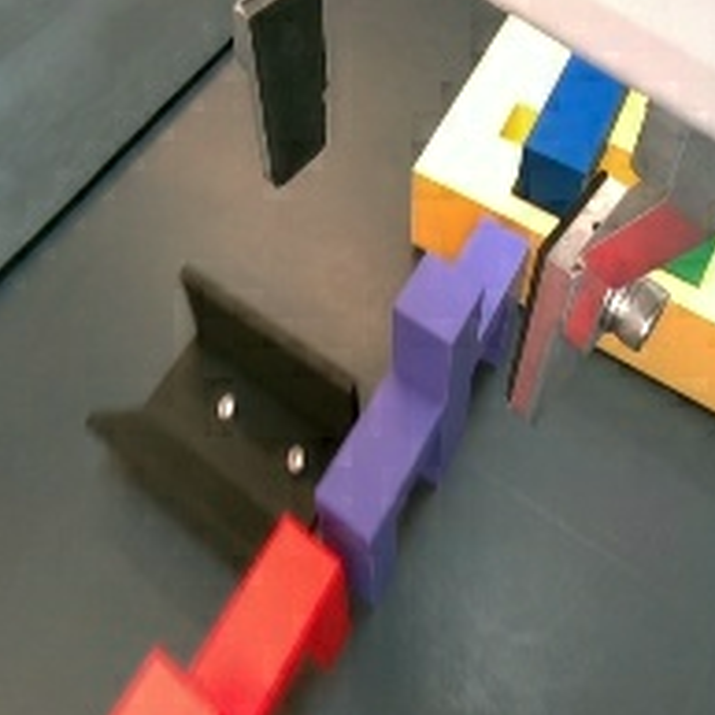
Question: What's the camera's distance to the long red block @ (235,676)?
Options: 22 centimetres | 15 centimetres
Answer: 22 centimetres

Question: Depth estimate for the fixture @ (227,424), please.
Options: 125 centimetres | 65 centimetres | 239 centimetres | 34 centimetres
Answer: 34 centimetres

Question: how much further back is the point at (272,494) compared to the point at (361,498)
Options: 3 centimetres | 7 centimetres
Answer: 7 centimetres

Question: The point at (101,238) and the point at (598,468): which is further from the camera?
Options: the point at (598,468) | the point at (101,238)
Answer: the point at (101,238)

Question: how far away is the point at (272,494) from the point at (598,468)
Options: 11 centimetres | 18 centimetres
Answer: 18 centimetres

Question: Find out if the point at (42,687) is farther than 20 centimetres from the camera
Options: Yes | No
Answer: Yes

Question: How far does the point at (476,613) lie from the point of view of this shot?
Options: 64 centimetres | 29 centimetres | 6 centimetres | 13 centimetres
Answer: 29 centimetres

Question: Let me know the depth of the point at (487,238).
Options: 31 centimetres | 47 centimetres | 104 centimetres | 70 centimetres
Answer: 31 centimetres

